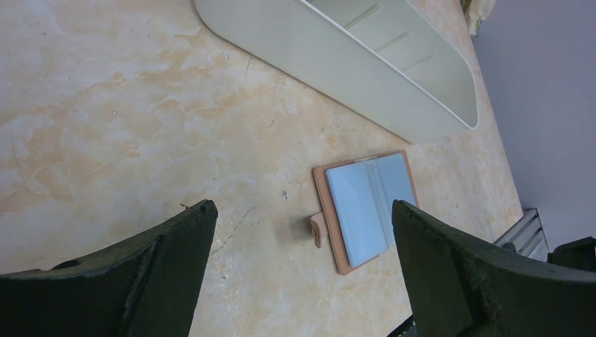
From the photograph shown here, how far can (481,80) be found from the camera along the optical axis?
64.7cm

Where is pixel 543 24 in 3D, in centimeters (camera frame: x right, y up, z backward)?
(50.6, 30.3, -63.1)

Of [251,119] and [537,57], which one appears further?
[537,57]

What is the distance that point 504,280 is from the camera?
0.066m

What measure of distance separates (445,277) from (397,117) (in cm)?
27.7

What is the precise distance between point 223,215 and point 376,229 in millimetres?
166

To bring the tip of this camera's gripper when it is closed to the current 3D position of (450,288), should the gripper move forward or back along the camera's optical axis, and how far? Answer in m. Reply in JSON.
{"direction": "back", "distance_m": 0.059}

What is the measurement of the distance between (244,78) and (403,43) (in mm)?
217

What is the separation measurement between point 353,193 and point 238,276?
5.54 inches

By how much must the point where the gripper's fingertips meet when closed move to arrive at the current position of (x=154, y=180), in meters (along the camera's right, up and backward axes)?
(-0.099, 0.012, -0.052)

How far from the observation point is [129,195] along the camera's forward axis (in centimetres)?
19.0

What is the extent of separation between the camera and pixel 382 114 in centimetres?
34.3

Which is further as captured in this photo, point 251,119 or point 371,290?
point 371,290

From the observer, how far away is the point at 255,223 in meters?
0.241

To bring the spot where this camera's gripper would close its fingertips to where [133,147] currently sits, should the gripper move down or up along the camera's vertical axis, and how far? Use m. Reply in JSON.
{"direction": "up", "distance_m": 0.033}

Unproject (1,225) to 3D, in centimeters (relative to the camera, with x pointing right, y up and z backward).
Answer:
(-15.2, -2.8, -15.2)

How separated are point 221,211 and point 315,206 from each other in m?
0.092

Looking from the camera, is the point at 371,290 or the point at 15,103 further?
the point at 371,290

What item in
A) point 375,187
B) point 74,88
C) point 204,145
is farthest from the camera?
point 375,187

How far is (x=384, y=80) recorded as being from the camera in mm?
284

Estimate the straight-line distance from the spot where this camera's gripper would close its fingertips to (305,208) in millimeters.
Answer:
128

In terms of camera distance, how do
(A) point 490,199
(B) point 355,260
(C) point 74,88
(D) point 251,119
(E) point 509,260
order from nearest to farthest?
(E) point 509,260, (C) point 74,88, (D) point 251,119, (B) point 355,260, (A) point 490,199

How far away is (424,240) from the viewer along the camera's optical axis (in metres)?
0.108

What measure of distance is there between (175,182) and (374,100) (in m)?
0.213

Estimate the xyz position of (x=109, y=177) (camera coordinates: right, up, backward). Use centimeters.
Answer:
(-11.9, -0.6, -18.5)

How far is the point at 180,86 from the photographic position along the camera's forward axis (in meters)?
0.226

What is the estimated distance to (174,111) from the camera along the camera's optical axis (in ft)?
0.720
